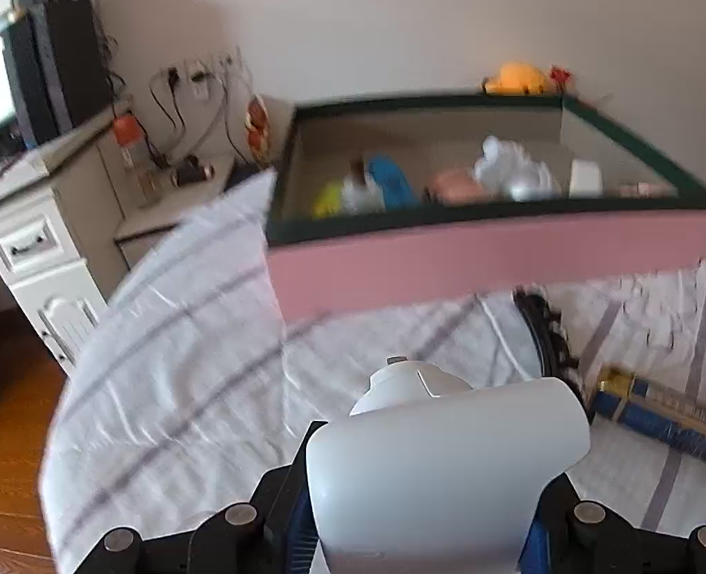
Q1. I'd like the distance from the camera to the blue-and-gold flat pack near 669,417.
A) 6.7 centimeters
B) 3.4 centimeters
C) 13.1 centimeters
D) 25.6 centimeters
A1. C

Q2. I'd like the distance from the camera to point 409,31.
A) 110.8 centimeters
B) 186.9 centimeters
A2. A

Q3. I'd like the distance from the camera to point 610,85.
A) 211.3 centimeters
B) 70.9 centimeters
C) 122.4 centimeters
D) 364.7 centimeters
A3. C

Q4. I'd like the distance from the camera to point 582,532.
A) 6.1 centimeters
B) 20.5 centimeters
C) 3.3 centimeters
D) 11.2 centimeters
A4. A

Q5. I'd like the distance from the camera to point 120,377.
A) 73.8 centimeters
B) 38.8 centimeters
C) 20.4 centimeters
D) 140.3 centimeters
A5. C

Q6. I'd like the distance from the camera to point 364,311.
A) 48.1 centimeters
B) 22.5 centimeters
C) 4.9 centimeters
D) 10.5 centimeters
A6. B

